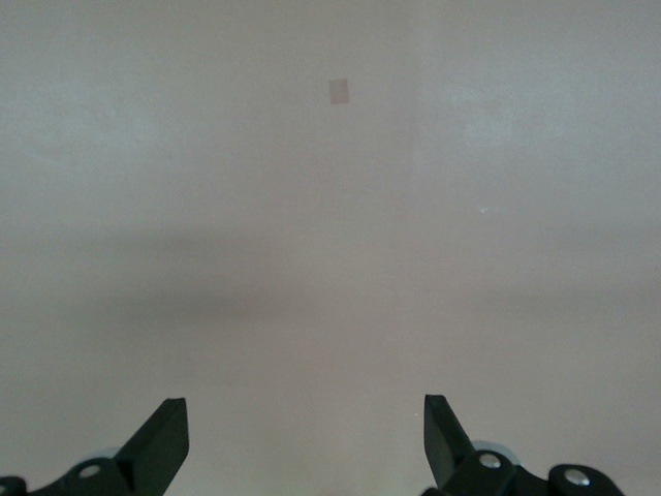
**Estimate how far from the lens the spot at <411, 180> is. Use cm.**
52.7 centimetres.

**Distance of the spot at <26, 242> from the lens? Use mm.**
548 millimetres.

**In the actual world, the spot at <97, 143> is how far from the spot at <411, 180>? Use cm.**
41.4 centimetres.

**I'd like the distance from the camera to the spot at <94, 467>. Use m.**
0.104 metres.

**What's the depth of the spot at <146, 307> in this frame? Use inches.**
22.4 inches.

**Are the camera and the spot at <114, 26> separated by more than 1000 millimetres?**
No.

